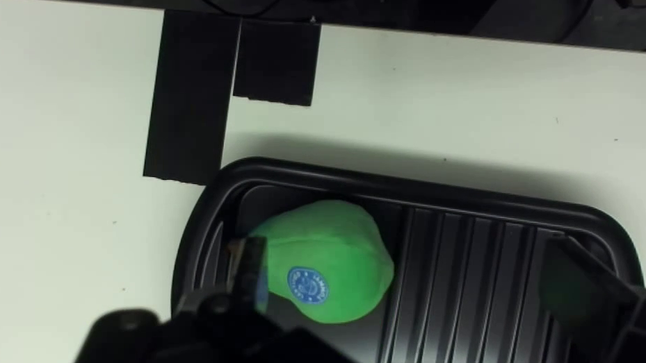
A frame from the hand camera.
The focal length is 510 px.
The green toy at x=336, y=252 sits 0.251 m from the camera.
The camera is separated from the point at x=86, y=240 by 0.329 m.
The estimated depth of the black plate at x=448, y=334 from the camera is 0.303 m.
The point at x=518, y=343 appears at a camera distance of 0.299 m.
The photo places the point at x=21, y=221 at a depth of 0.333 m.
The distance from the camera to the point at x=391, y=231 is 0.306 m.
